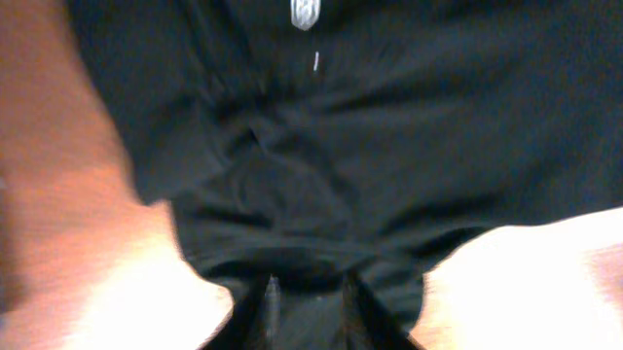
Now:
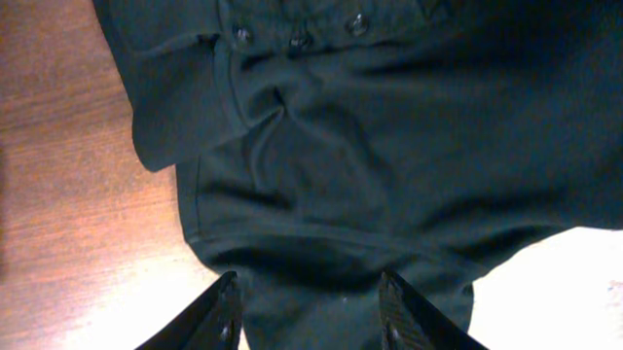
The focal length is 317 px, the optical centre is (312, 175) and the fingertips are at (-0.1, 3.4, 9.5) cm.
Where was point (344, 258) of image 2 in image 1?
[318, 263]
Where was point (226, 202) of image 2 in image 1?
[215, 225]
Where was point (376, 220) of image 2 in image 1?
[342, 230]
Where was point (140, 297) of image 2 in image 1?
[150, 305]
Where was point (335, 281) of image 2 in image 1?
[311, 283]
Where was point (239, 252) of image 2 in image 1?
[230, 264]
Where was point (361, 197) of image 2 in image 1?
[329, 213]
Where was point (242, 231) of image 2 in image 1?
[231, 248]
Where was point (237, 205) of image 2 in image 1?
[224, 227]
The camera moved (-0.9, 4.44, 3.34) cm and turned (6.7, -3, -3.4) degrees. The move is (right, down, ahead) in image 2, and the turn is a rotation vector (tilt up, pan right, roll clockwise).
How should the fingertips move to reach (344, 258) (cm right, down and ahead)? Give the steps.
Match in image 1: (318, 263)
Lens distortion: small
Corrected for the turn = (318, 263) rotated by (-6.7, 3, 3.4) degrees = (329, 305)
Disparity in y = 305 - 258 = 47 px
Pixels from centre = 305 - 175 = 130 px
Depth = (focal length * move down - pixels from centre * move ahead) / disparity = (317 * 4.44 - 130 * 3.34) / 47 = (1407.48 - 434.2) / 47 = 973.28 / 47 = 20.7 cm
Right of the camera = (x - centre x) * depth / focal length = (344 - 312) * 20.7 / 317 = 2.1 cm
Down from the camera = (y - centre y) * depth / focal length = (258 - 175) * 20.7 / 317 = 5.4 cm
From the fingertips = (right, down, depth) - fingertips = (2.1, 5.4, 20.7) - (-0.1, 3.4, 9.5) = (2.2, 2.0, 11.2) cm
If I closed now, would that point be between the fingertips? no
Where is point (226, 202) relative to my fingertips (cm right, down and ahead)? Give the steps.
Match in image 1: (215, 225)
Lens distortion: small
Corrected for the turn = (215, 225) rotated by (-6.7, 3, 3.4) degrees = (227, 257)
Disparity in y = 257 - 202 = 55 px
Pixels from centre = 257 - 175 = 82 px
Depth = (focal length * move down - pixels from centre * move ahead) / disparity = (317 * 4.44 - 82 * 3.34) / 55 = (1407.48 - 273.88) / 55 = 1133.6 / 55 = 20.6 cm
Right of the camera = (x - centre x) * depth / focal length = (226 - 312) * 20.6 / 317 = -5.6 cm
Down from the camera = (y - centre y) * depth / focal length = (202 - 175) * 20.6 / 317 = 1.8 cm
From the fingertips = (right, down, depth) - fingertips = (-5.6, 1.8, 20.6) - (-0.1, 3.4, 9.5) = (-5.5, -1.6, 11.1) cm
If I closed now, would that point be between the fingertips? no
